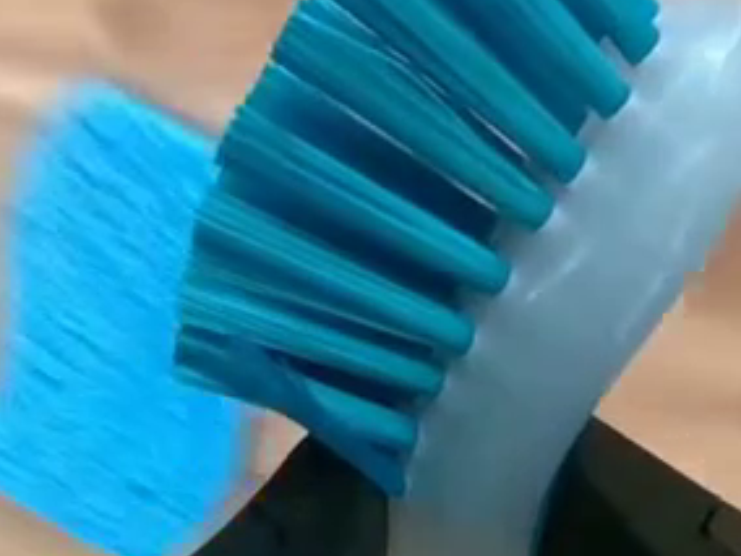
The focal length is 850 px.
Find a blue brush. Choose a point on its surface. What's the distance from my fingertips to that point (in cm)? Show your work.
Where the fingertips would meet: pixel (469, 426), depth ≈ 10.9 cm
Blue brush: pixel (494, 139), depth ≈ 7.3 cm
Forward = object depth − fingertip depth = 7.3 − 10.9 = -3.6 cm
Right of the fingertips ≈ -0.1 cm
Down from the fingertips ≈ -3.1 cm
Total distance = √(forward² + right² + down²) = √((-3.6)² + (-0.1)² + (-3.1)²) = 4.8 cm
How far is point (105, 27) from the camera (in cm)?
20.2
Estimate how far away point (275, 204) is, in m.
0.073
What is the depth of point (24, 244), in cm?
21.1
